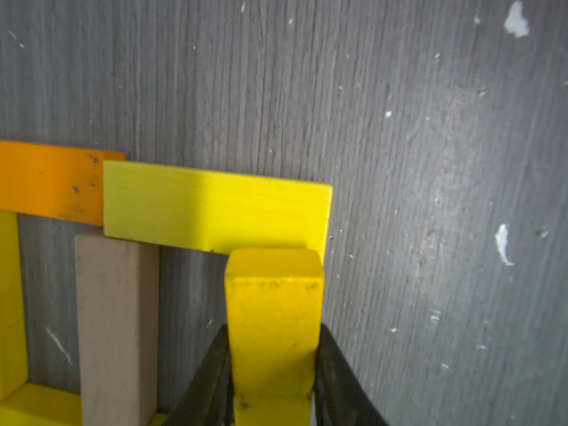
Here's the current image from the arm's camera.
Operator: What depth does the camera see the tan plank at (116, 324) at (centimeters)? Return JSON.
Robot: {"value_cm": 9.8}
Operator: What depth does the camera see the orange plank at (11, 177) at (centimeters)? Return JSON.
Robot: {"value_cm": 9.3}
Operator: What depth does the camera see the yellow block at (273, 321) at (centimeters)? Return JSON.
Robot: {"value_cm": 7.6}
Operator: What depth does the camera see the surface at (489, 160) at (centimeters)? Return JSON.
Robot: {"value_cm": 9.4}
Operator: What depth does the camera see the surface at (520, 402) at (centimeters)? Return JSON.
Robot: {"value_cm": 10.8}
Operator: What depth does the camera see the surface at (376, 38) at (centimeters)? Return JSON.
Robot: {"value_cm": 8.9}
